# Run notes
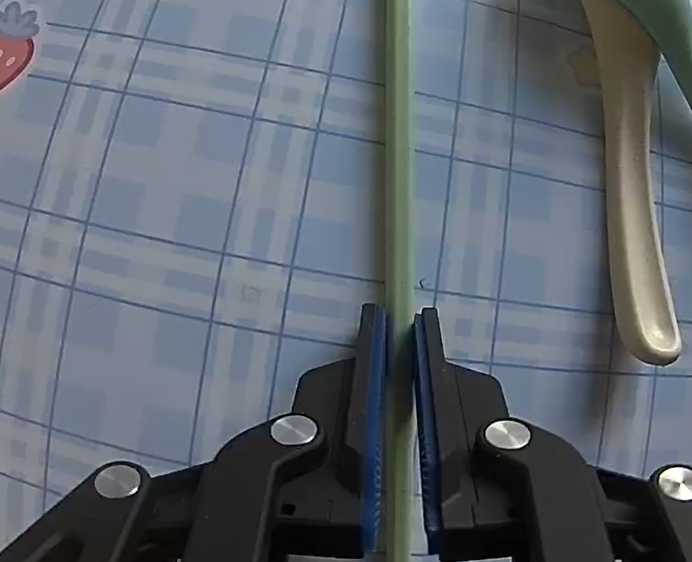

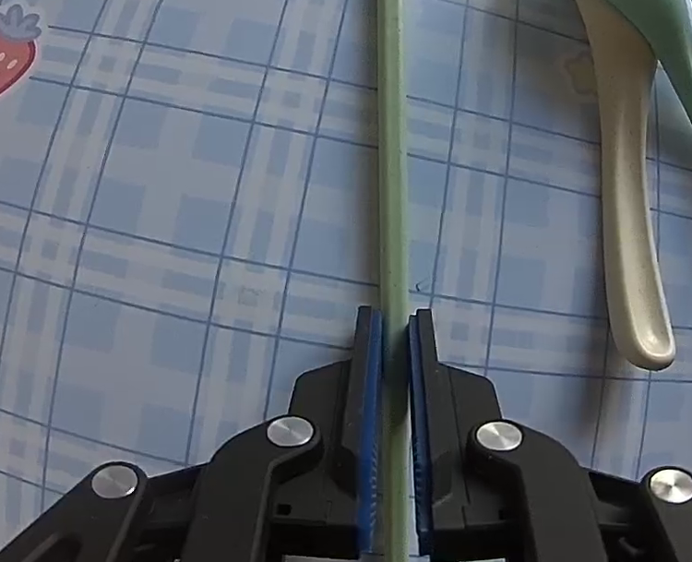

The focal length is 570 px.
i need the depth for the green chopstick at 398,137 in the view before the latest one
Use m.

0.136

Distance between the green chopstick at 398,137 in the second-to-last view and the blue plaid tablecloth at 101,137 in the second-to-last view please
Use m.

0.074

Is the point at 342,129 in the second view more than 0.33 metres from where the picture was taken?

no

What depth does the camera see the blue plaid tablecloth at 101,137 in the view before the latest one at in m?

0.128

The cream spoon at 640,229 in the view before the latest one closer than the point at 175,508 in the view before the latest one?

no

